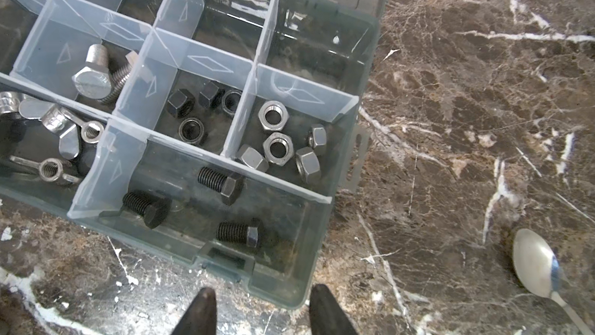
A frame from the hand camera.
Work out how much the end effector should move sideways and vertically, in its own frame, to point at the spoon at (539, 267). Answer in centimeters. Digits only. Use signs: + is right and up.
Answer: +21.4, -7.3
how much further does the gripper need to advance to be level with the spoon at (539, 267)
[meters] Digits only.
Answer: 0.073
